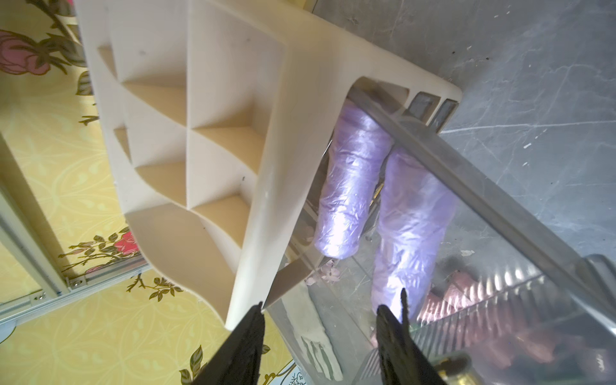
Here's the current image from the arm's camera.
hand lateral shift for the purple roll at pixel 360,147: 2.5 centimeters right
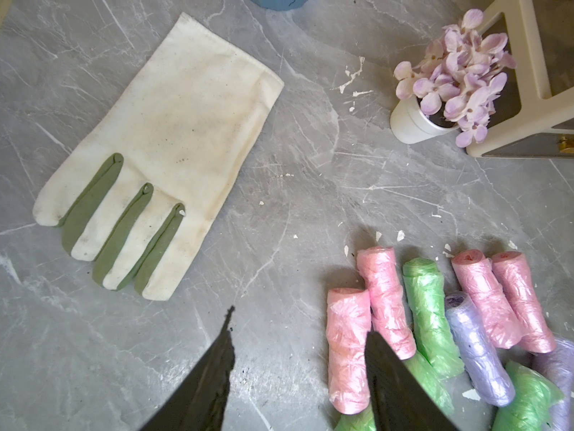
hand lateral shift for the pink roll at pixel 472,267: 19.5 centimeters right
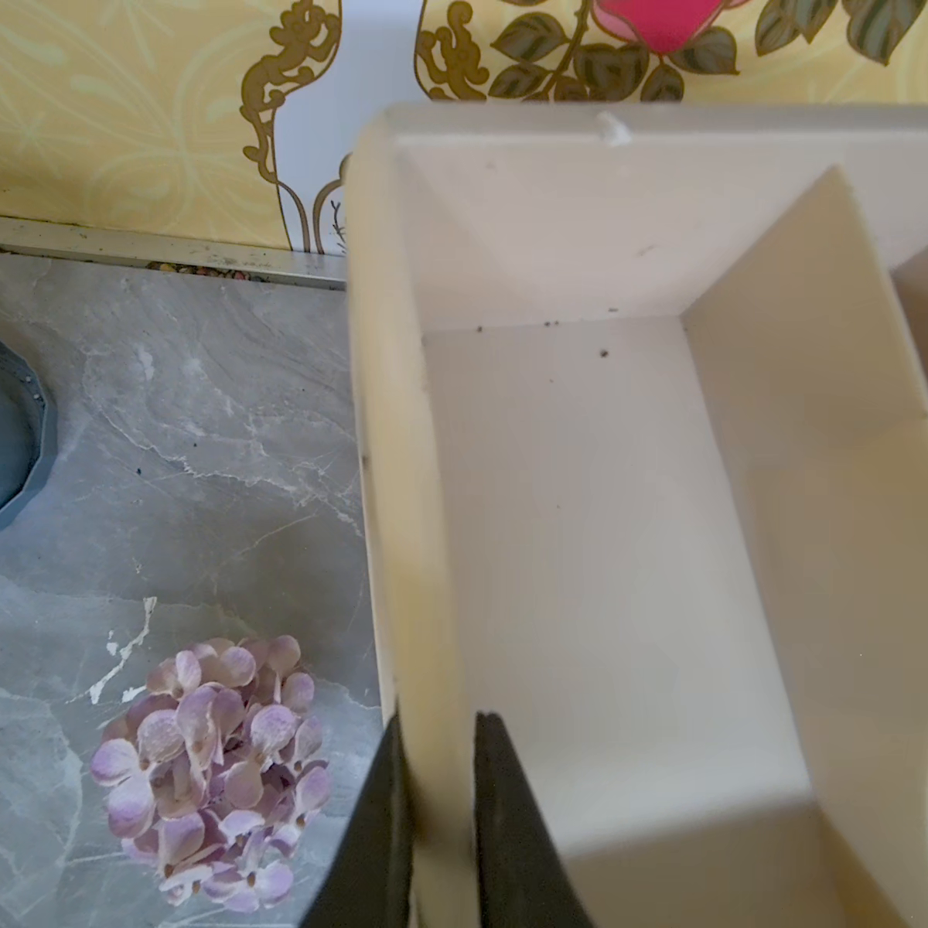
hand lateral shift for the cream organizer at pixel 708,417: 8.3 centimeters right
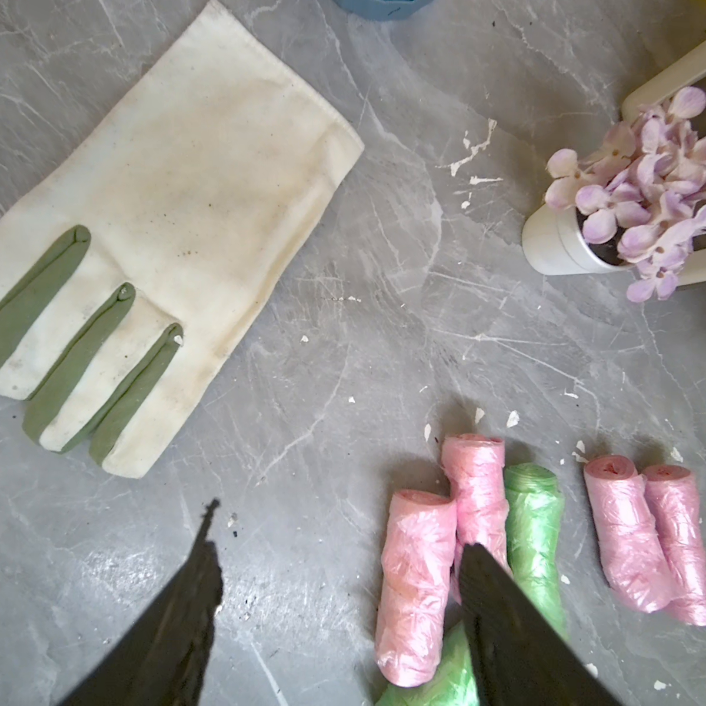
hand lateral shift for the glove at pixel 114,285: 12.5 centimeters left
